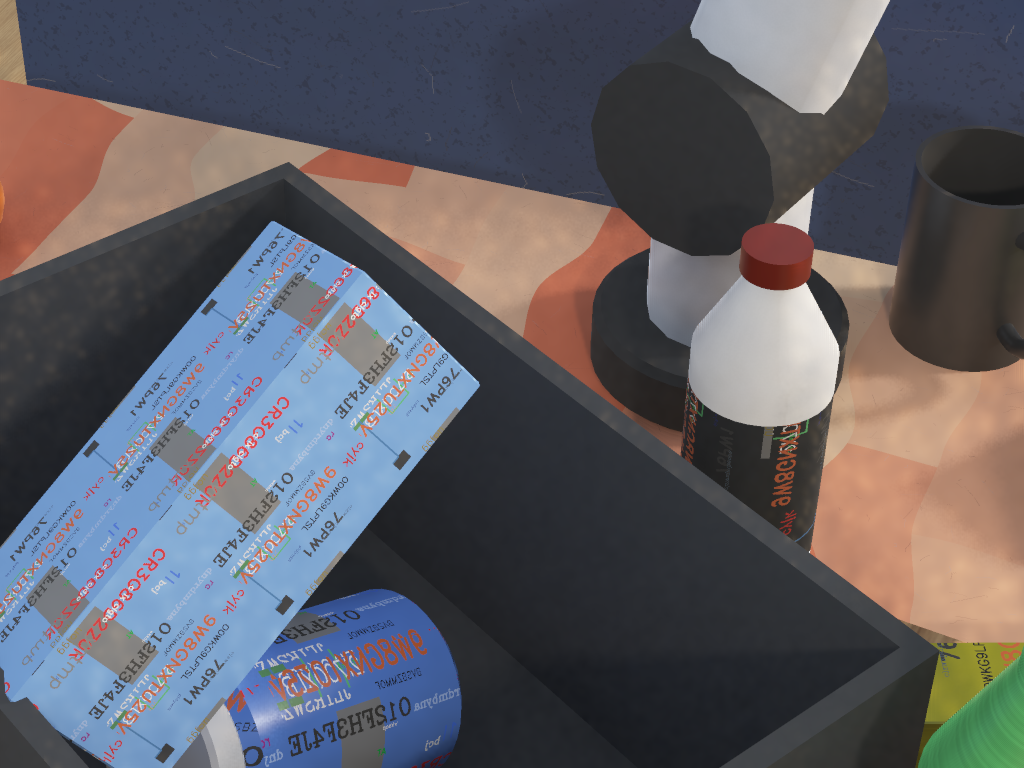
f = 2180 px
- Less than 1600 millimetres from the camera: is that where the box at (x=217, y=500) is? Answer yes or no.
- yes
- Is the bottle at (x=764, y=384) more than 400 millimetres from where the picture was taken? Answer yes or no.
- yes
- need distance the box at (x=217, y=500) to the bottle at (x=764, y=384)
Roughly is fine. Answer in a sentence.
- I'd say 278 millimetres.
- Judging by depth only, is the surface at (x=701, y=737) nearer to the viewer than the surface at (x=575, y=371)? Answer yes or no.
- yes
